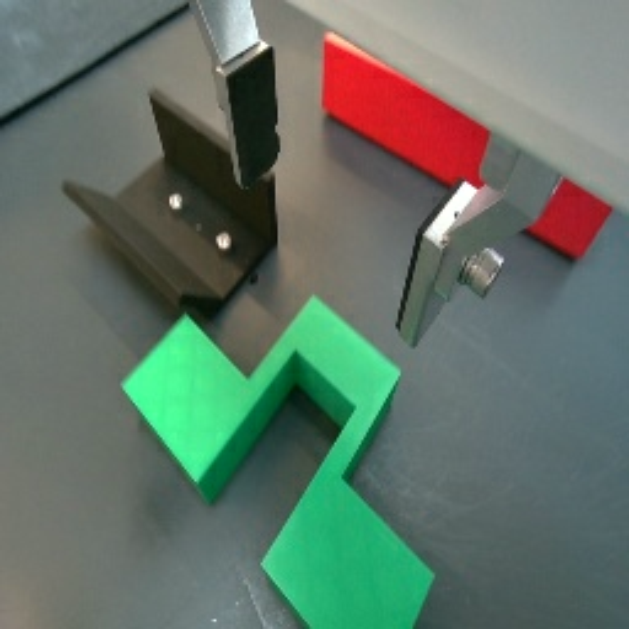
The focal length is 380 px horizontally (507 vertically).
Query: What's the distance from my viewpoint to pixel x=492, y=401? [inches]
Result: 9.1 inches
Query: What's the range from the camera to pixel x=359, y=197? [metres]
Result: 0.308 metres
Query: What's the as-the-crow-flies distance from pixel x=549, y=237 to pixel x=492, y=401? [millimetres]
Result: 116 millimetres
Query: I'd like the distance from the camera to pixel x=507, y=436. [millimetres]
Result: 221 millimetres
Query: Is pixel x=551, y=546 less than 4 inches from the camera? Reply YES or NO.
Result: NO
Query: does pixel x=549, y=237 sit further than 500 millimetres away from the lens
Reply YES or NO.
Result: NO
